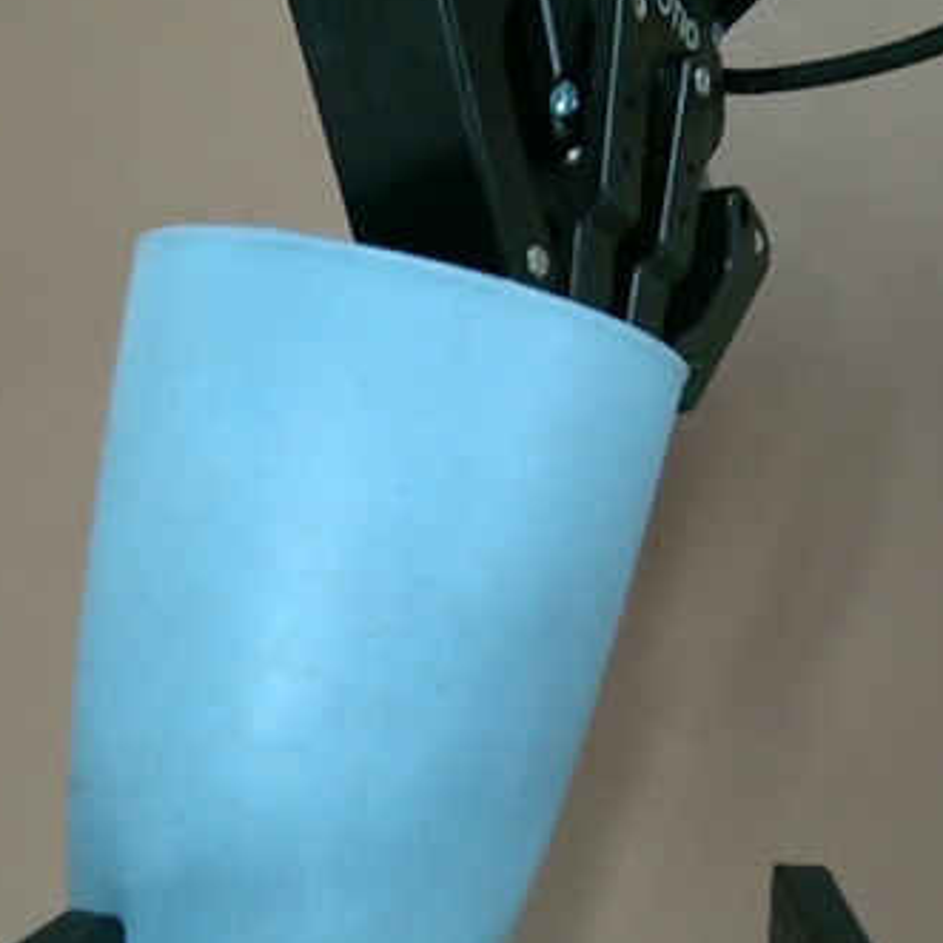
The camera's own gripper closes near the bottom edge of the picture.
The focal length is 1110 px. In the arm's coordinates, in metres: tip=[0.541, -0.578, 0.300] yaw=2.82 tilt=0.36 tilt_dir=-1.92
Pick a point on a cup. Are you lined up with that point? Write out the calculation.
Cup: at (380, 471)
Spot straight below the gripper: (443, 931)
Gap right in the image ≈ -0.004 m
Gap up in the image ≈ 0.058 m
Image right, in the arm's axes = (cos(yaw), sin(yaw)) = (cos(2.82), sin(2.82)) = (-0.949, 0.316)
Image up, in the arm's axes = (-sin(yaw), cos(yaw)) = (-0.316, -0.949)
Move = gap right · image right + gap up · image up = -0.004 · (-0.949, 0.316) + 0.058 · (-0.316, -0.949) = (-0.015, -0.056) m
New position = tip + move = (0.541, -0.578) + (-0.015, -0.056) = (0.526, -0.634) m
Distance to move = √((-0.015)² + (-0.056)²) = 0.058 m
Lined up (within 0.02 m)? 0.058 ≥ 0.02, so no
